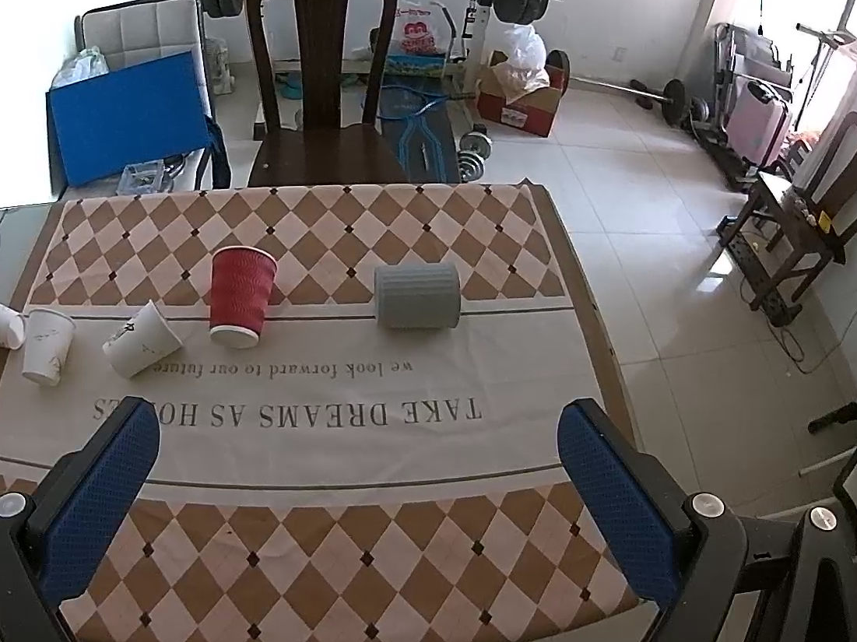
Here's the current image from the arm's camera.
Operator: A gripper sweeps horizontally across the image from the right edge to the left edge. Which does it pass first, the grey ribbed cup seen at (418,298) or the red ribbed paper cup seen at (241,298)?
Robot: the grey ribbed cup
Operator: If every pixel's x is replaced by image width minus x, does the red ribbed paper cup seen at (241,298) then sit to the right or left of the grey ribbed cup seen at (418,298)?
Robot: right
